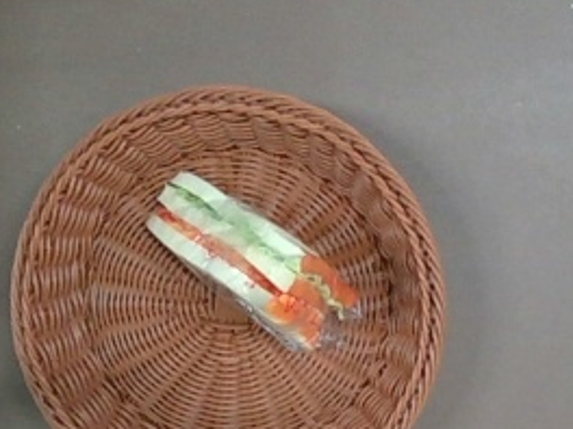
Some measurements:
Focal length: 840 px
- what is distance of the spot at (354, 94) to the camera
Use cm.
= 61.2
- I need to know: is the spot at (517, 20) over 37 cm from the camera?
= Yes.
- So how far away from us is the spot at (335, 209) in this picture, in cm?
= 59.7
